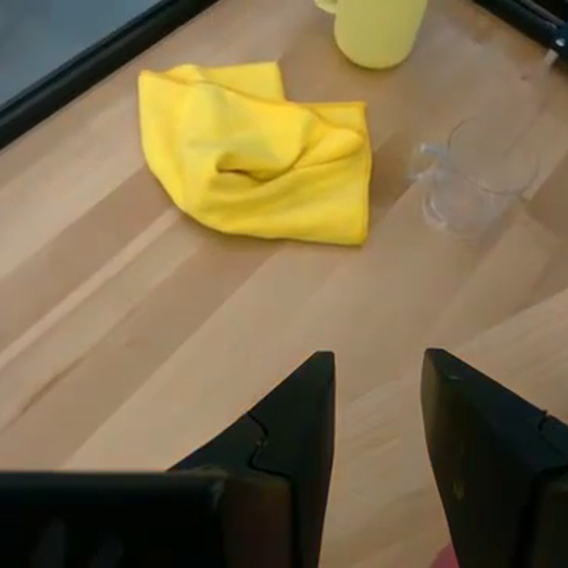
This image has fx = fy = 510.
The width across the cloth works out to 0.201 m.
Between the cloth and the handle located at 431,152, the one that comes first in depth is the cloth.
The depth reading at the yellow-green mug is 0.489 m.
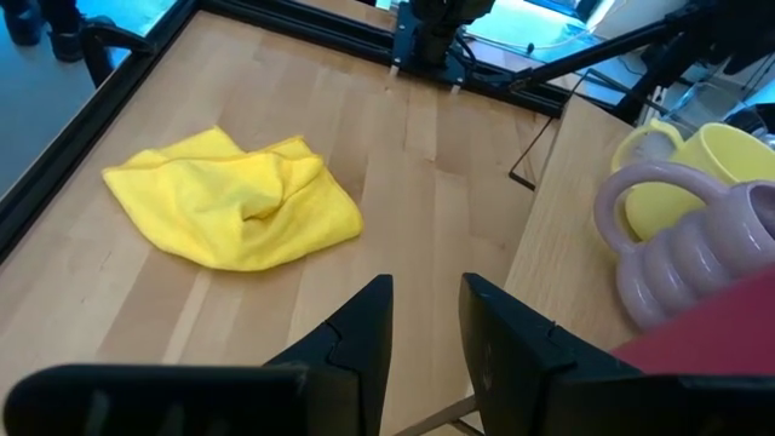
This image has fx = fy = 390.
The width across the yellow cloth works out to 0.200 m.
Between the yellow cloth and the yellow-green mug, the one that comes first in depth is the yellow-green mug.
